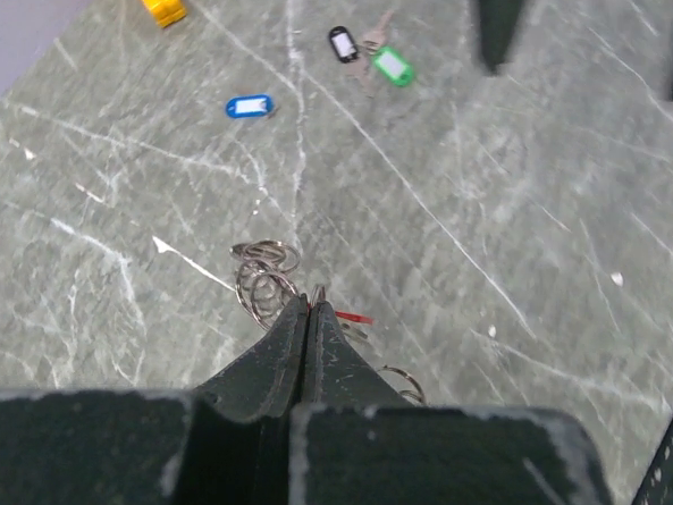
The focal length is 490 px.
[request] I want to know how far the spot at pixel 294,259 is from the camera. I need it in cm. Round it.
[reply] 43
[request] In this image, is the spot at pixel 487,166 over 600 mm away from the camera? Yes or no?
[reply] No.
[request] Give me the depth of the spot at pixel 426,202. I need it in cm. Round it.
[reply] 43
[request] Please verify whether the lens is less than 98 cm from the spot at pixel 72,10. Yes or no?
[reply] Yes.
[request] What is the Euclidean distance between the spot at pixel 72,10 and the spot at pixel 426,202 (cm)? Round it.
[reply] 47
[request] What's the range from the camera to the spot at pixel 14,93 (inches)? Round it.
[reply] 21
